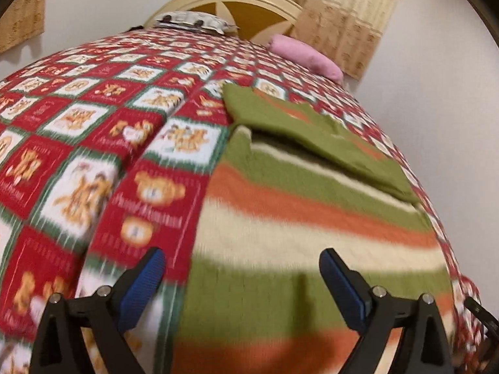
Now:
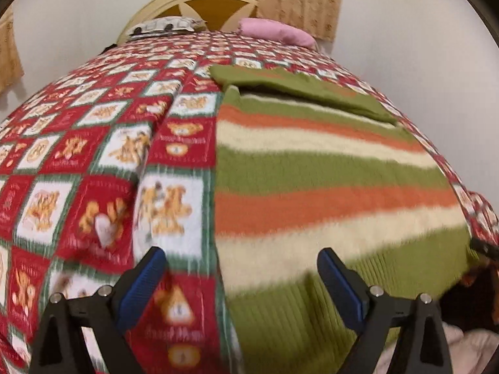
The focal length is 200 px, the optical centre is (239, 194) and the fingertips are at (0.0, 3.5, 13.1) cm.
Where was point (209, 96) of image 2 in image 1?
[210, 131]
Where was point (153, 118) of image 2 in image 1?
[125, 150]
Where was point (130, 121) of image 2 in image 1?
[96, 147]
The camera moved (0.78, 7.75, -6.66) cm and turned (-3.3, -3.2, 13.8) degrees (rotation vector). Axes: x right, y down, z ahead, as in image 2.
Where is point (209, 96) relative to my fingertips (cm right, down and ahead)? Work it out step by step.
In image 1: (210, 131)
Lens distortion: too large to triangulate
Estimated depth ≈ 28.5 cm
Right of the camera ≈ -4.7 cm
Down from the camera ≈ -15.5 cm
Offset = (right, down, depth) - fingertips = (-4.7, -15.5, 28.5) - (0.0, 3.5, 13.1) = (-4.7, -19.0, 15.4) cm
Is that point where the fingertips would close? no
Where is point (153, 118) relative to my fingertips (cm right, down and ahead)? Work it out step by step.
In image 1: (125, 150)
Lens distortion: too large to triangulate
Estimated depth ≈ 23.7 cm
Right of the camera ≈ -11.7 cm
Down from the camera ≈ -10.3 cm
Offset = (right, down, depth) - fingertips = (-11.7, -10.3, 23.7) - (0.0, 3.5, 13.1) = (-11.7, -13.8, 10.6) cm
Is that point where the fingertips would close? no
